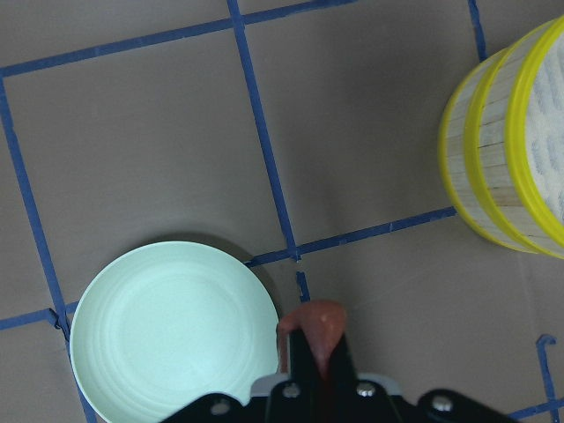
- how far away is pixel x=75, y=228 from the camera in this shot
A: 40.6 cm
B: 22.3 cm
C: 12.3 cm
- A
- How far is pixel x=236, y=122 from where the picture was taken?
A: 41.4 cm
B: 27.0 cm
C: 63.3 cm
- A
- What's the range from the camera to pixel x=515, y=377?
A: 63.8 cm
B: 44.6 cm
C: 31.2 cm
- B
- What depth would a depth sensor at the camera report for pixel x=197, y=230?
A: 41.5 cm
B: 28.8 cm
- A
